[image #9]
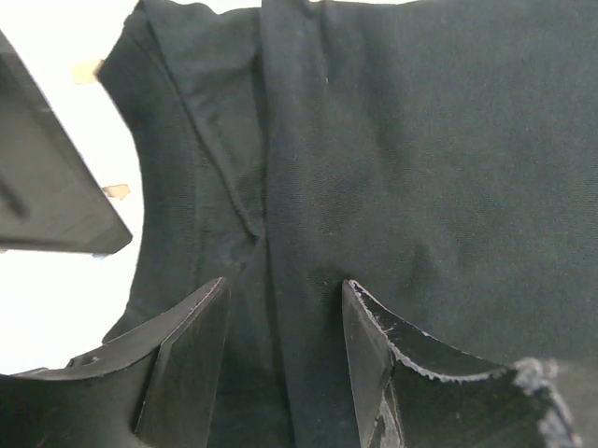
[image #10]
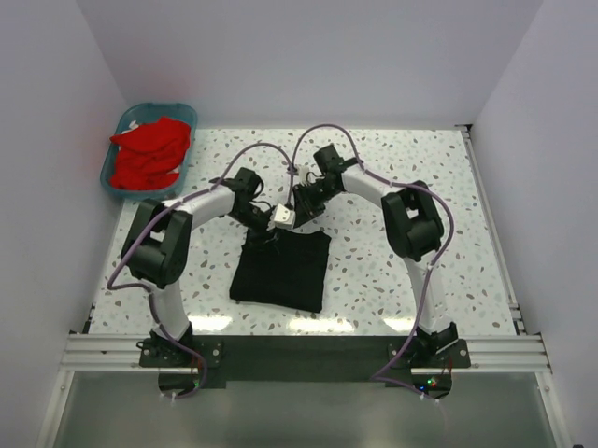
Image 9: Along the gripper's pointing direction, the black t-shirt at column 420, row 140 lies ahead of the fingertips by 5.3 centimetres.
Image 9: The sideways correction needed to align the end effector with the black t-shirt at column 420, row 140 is 5.9 centimetres to the right.
